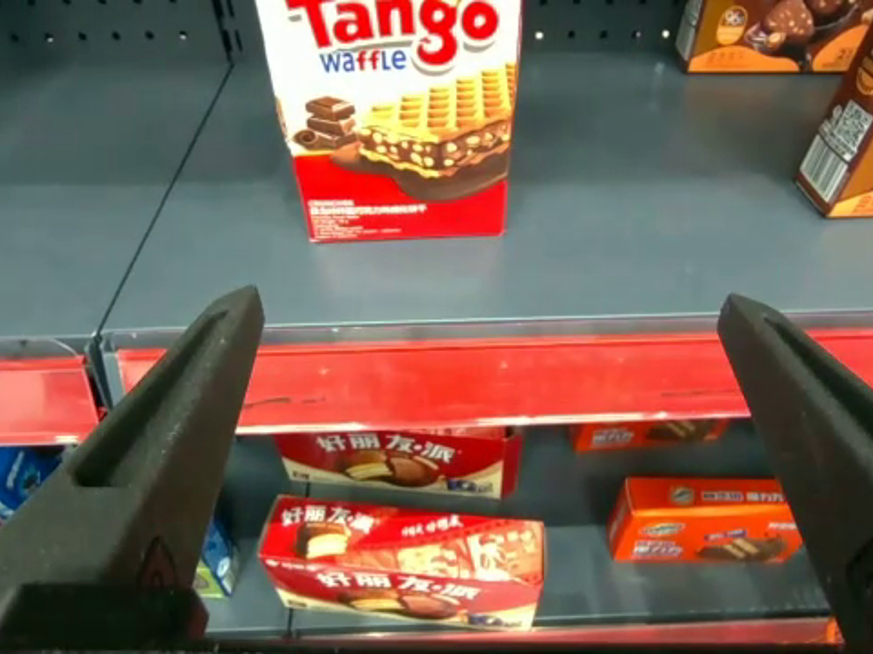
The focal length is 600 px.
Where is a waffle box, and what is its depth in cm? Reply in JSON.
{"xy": [426, 565], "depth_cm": 46.6}
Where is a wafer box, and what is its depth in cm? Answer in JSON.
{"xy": [704, 520], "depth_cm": 52.4}
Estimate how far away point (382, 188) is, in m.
0.254
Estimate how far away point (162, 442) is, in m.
0.080
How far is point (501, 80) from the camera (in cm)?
22.7
